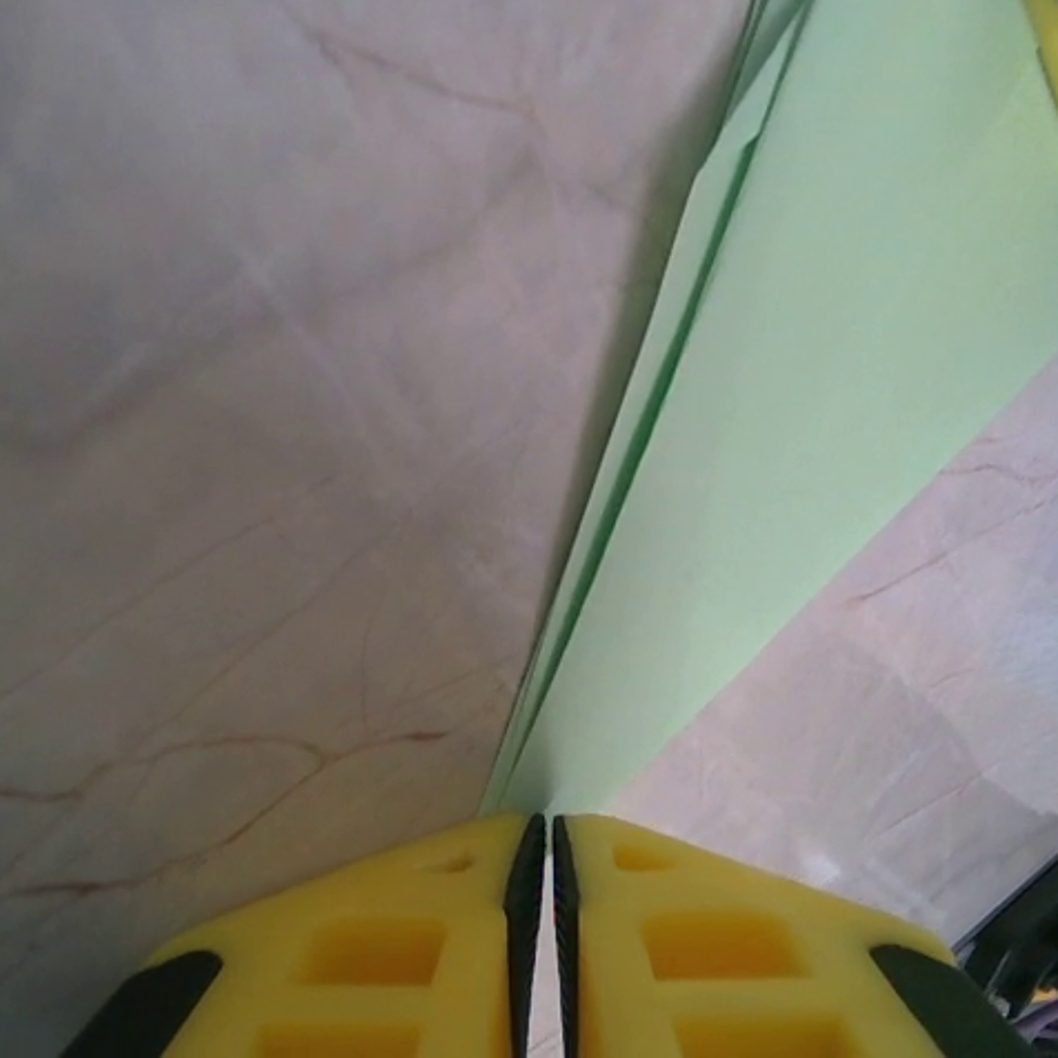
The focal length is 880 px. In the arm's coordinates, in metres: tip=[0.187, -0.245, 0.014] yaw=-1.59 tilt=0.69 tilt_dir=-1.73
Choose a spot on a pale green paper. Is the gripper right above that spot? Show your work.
Pale green paper: at (923, 241)
Where the gripper would land: (525, 843)
Error right in the image ≈ 0.054 m
Error up in the image ≈ 0.056 m
Image right, in the arm's axes = (cos(yaw), sin(yaw)) = (cos(-1.59), sin(-1.59)) = (-0.019, -1.000)
Image up, in the arm's axes = (-sin(yaw), cos(yaw)) = (1.000, -0.019)
Move = error right · image right + error up · image up = 0.054 · (-0.019, -1.000) + 0.056 · (1.000, -0.019) = (0.055, -0.055) m
Target = tip + move = (0.187, -0.245) + (0.055, -0.055) = (0.242, -0.300) m
Distance to move = √(0.055² + (-0.055)²) = 0.078 m
Lined up (within 0.02 m)? 0.078 ≥ 0.02, so no
